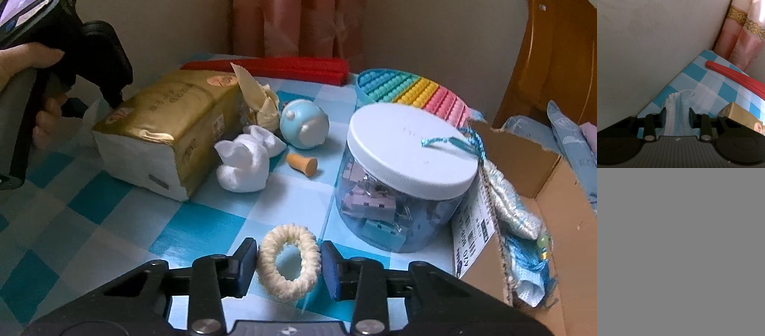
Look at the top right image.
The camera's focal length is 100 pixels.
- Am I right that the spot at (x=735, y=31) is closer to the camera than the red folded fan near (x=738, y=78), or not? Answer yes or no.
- No
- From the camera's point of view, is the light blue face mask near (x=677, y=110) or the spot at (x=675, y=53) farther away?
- The spot at (x=675, y=53)
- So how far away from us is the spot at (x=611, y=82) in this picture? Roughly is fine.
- Approximately 8 centimetres
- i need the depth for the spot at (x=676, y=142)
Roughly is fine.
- Approximately 5 centimetres
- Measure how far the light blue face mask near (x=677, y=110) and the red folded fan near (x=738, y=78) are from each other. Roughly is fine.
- Approximately 23 centimetres
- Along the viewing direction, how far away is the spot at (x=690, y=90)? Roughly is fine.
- Approximately 22 centimetres
